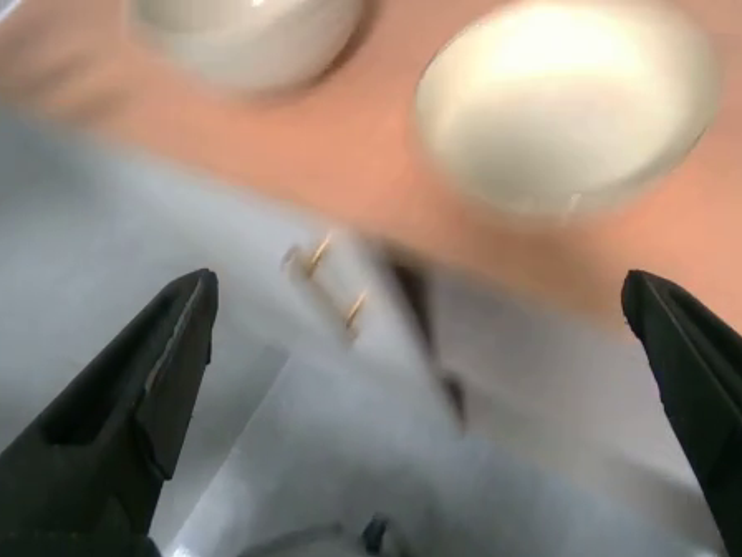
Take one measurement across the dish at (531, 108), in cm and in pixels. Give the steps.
Actual size ≈ 15.1 cm
Edge pixels: (414, 105), (712, 115)
Size in pixels = √((712 - 414)² + (115 - 105)²) = 298 px
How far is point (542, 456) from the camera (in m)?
0.915
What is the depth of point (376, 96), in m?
0.356
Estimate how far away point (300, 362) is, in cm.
112.2
